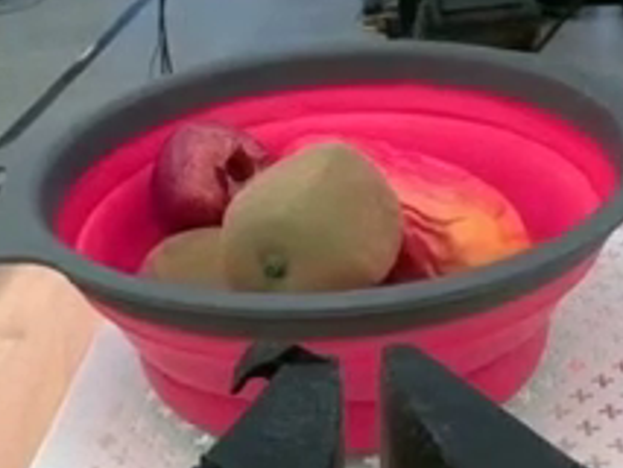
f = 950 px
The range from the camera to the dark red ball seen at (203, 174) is 320 mm.
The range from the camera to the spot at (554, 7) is 1094 mm.
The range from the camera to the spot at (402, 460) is 91 mm.
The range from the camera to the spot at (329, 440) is 81 mm.
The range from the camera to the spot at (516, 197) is 342 mm.
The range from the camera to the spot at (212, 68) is 379 mm.
